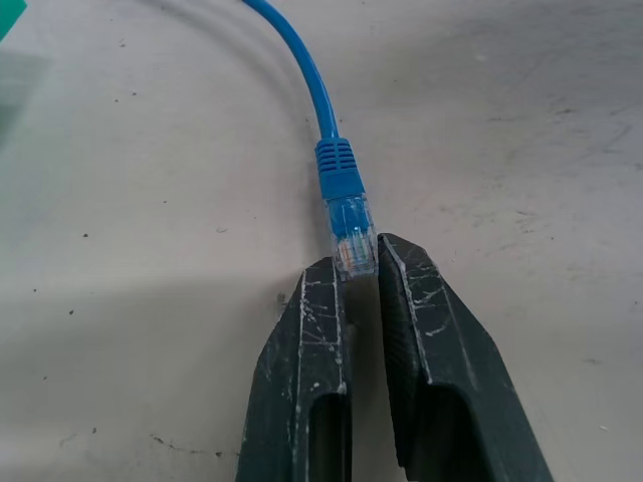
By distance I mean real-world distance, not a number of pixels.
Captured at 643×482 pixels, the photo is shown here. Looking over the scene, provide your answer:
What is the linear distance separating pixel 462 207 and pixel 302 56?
0.07m

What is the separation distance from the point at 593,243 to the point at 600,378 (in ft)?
0.12

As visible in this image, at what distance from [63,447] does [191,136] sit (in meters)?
0.09

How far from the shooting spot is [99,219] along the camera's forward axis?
0.12 metres

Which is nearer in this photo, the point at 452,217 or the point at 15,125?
the point at 452,217

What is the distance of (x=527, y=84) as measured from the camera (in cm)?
13.1

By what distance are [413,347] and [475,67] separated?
0.11 m

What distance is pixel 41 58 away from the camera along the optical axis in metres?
0.15

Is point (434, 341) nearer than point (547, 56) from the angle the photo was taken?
Yes

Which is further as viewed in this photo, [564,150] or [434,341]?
[564,150]

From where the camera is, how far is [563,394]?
0.09m

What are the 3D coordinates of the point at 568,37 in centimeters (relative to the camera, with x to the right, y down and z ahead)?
(8.9, -7.4, 14.2)

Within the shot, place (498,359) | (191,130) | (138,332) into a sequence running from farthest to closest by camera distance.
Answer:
(191,130)
(138,332)
(498,359)

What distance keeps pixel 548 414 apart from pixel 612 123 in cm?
9.3

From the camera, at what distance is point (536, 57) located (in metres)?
0.14

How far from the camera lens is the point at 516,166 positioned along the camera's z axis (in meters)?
0.12

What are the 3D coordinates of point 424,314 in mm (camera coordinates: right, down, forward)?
(18, 13, 68)

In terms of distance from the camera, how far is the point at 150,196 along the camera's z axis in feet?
0.39

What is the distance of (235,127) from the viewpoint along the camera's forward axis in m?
0.13

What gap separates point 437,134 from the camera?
0.12 meters

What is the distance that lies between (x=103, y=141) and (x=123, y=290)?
5.7cm

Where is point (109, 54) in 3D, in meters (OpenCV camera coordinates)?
(-0.083, -0.073, 0.153)

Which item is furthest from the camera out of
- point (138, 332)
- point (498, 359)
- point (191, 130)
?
point (191, 130)
